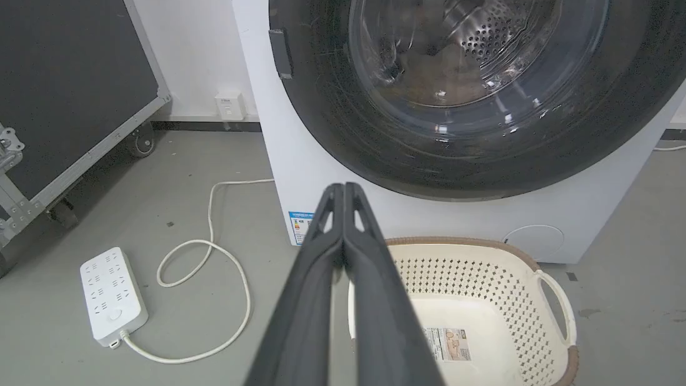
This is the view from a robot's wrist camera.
how far away is the point at [523, 43] from the door seen at [481, 62]
In centimeters, please. Digits only.
6
Estimate how far from the lens the door seen at [481, 62] is. In centimeters, please. Digits only.
42
What's the depth to the black wheeled case seen at [44, 81]? In centimeters, please. Digits only.
69
Work out how far the point at [676, 376] is from the camera's viewpoint. In centimeters, please. Digits only.
48
what depth is the point at [287, 208] at
In centimeters, please. Digits only.
63
